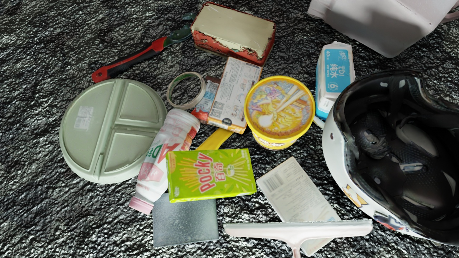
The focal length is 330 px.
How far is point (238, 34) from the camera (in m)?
0.651
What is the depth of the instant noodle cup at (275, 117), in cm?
59.9
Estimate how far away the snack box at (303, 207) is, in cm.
58.7
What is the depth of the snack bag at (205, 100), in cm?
67.2
